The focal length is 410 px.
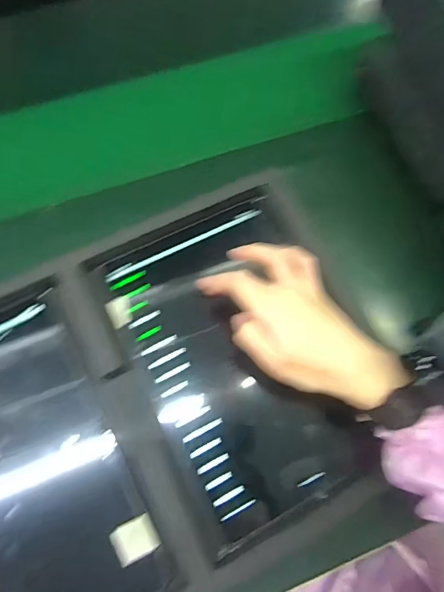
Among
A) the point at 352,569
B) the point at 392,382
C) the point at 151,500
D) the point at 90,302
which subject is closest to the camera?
the point at 392,382

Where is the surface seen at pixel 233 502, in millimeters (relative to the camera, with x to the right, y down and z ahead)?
(9, 161, 323)

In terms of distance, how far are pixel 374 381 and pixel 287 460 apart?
0.326 ft

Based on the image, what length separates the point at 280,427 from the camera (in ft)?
1.116

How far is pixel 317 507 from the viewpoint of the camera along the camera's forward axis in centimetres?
31.7

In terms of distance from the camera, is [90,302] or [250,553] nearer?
[250,553]

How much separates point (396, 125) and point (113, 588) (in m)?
0.472

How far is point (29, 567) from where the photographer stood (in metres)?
0.303

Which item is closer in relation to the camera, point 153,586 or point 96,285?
point 153,586

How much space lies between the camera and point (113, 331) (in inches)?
14.03

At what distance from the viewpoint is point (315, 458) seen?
1.105 feet

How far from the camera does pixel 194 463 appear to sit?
0.331 m

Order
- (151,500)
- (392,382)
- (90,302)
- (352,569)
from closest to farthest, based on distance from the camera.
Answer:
(392,382), (151,500), (90,302), (352,569)

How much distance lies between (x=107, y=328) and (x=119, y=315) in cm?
1.5

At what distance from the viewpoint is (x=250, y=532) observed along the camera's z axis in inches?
12.39

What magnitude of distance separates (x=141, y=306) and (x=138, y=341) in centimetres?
3.1

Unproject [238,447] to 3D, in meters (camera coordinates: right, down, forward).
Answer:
(0.014, 0.123, 0.334)

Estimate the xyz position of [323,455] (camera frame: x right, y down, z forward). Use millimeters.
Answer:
(83, 131, 340)

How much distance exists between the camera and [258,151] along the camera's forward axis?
480 millimetres

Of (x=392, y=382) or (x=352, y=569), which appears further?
(x=352, y=569)

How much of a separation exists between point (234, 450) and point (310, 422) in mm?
71

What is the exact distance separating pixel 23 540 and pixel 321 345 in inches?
10.46

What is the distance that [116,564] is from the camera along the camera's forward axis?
0.999ft
